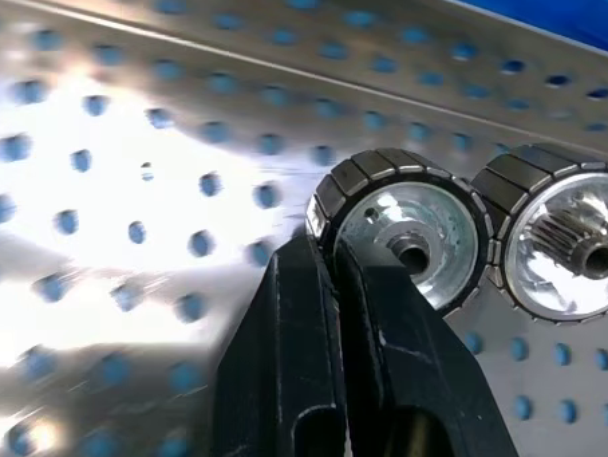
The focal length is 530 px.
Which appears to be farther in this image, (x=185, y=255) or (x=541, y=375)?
(x=541, y=375)

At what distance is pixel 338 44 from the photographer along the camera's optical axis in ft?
0.439

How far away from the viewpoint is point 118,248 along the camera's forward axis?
0.112 metres

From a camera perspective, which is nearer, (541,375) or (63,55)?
(63,55)

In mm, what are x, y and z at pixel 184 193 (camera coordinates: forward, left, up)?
(121, 28, 8)

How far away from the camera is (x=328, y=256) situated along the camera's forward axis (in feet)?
0.334

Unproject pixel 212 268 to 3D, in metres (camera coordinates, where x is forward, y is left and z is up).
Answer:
(0.119, 0.021, -0.009)

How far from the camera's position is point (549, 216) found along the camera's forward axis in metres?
0.110

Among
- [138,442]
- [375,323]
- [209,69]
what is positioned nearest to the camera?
[375,323]

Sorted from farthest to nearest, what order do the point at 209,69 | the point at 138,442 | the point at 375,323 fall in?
the point at 209,69 > the point at 138,442 > the point at 375,323

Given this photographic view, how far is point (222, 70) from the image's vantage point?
0.130m

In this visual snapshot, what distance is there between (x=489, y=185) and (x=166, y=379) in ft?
0.260

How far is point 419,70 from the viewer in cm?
14.3

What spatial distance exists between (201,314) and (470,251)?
0.190 feet

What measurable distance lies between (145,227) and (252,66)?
0.051m

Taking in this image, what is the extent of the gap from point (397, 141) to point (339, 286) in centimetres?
6.6

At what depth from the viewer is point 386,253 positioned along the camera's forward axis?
0.319ft

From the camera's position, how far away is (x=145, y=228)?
0.116m

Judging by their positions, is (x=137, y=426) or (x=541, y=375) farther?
(x=541, y=375)

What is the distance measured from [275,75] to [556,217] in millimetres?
74

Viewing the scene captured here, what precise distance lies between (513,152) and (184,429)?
9.1 cm

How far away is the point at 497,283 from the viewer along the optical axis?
0.113 metres

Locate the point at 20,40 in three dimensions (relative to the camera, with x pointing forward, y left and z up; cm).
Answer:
(11.3, 6.4, 4.2)
